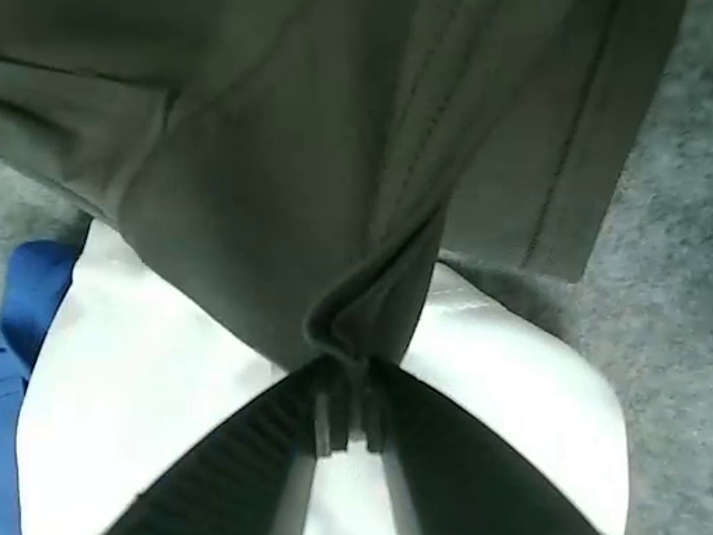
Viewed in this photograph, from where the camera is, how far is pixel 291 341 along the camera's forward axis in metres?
0.17

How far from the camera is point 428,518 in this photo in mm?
87

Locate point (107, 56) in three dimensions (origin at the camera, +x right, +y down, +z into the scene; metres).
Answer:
(-0.066, -0.056, 0.172)

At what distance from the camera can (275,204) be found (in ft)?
0.56

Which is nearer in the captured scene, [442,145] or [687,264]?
[442,145]

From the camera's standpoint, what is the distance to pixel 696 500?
23.3 centimetres

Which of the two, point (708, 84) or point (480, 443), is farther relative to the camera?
point (708, 84)

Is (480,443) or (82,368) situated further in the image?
(82,368)

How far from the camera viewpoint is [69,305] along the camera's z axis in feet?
0.61

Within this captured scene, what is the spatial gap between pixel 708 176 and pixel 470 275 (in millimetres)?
78

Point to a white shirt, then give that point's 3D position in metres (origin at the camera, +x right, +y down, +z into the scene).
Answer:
(152, 403), at (-0.060, 0.040, 0.189)

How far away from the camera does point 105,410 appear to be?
0.19 meters

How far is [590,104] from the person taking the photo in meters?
0.18

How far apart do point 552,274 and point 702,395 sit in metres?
0.07

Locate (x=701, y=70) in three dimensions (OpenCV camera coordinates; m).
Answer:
(0.099, -0.056, 0.178)

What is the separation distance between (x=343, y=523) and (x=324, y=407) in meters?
0.10

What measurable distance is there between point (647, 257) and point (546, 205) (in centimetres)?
3.9

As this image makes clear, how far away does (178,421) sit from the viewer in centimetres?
19.1
